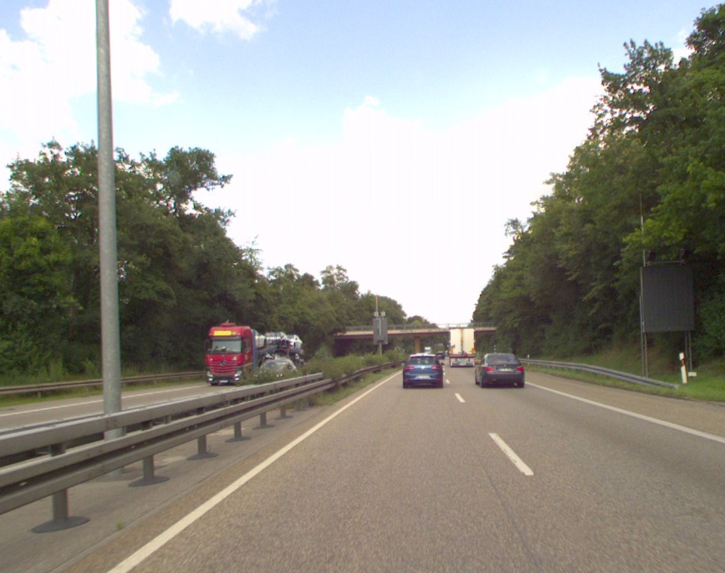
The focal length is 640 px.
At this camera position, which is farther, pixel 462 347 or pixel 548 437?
pixel 462 347

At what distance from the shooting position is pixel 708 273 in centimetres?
2783

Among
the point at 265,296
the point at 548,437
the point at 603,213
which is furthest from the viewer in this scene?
the point at 265,296

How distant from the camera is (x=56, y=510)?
6.19 metres

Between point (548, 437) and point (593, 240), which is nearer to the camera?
point (548, 437)

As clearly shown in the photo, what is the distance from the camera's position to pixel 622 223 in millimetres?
28791

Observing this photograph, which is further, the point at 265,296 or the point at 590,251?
the point at 265,296

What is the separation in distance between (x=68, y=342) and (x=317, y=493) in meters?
38.7

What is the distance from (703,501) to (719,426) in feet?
23.5

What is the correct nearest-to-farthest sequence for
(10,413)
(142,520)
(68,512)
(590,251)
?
(142,520) < (68,512) < (10,413) < (590,251)

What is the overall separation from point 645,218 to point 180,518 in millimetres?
26834

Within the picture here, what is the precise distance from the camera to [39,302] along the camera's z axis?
1449 inches

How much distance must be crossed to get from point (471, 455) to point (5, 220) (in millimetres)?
34999

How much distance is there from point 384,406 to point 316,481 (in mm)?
11321

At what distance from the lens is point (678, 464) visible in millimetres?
8124

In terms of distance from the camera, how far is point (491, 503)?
632 centimetres

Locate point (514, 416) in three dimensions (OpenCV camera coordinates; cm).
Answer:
(370, 313, 1501)

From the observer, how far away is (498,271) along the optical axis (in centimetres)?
7601

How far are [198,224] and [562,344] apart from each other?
32707 mm

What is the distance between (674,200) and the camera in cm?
2263

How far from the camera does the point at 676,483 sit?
689 centimetres

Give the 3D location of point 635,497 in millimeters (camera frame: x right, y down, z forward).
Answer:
(2856, 2181, 6325)

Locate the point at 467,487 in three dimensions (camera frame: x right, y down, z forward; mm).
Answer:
(1233, 2326, 7186)
